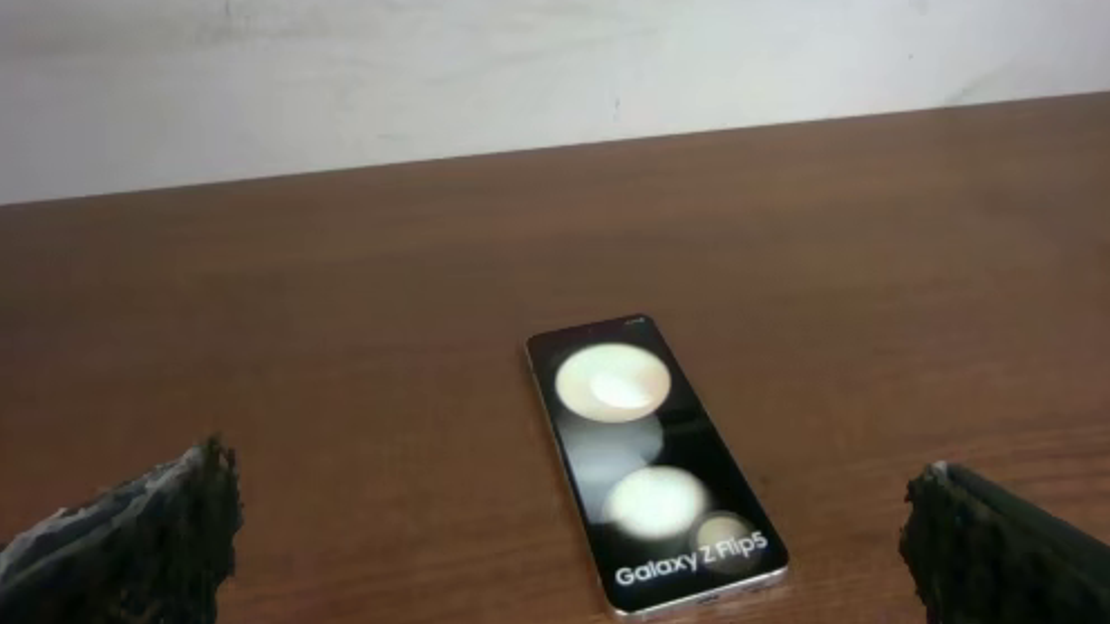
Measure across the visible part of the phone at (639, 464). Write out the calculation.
Actual size ≈ 7.0 cm
Edges: (572, 487), (721, 438)
Size in the image = √((721 - 572)² + (487 - 438)²) = 157 px
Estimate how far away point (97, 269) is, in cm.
48.3
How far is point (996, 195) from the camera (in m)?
0.52
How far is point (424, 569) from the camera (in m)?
0.28
